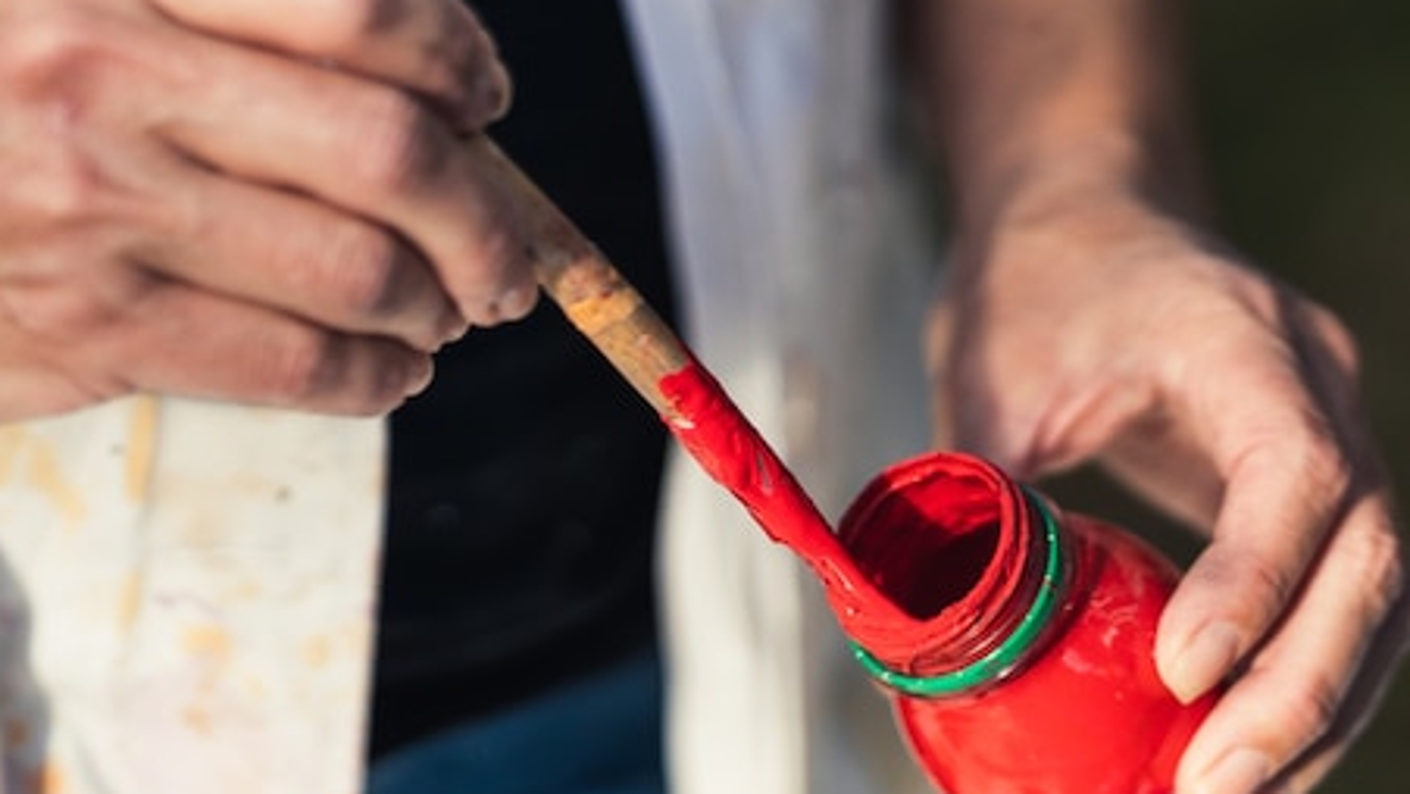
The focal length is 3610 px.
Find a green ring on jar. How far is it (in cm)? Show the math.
Location: (1005, 648)
Endpoints: (914, 695), (1064, 564)
Size in the image = sqrt((1064 - 914)^2 + (695 - 564)^2) = 199 px
True size ≈ 3.8 cm
Depth = focal length * true size / size in the image = 3610 * 3.8 / 199 = 68.9 cm
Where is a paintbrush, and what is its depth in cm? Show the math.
Location: (686, 395)
Endpoints: (479, 139), (892, 626)
Size in the image = sqrt((892 - 479)^2 + (626 - 139)^2) = 639 px
True size ≈ 11.8 cm
Depth = focal length * true size / size in the image = 3610 * 11.8 / 639 = 66.7 cm
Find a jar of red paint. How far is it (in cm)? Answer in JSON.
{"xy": [1023, 661], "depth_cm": 69.7}
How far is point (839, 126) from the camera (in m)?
0.88
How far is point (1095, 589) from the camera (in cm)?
71.8
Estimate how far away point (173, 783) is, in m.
0.78
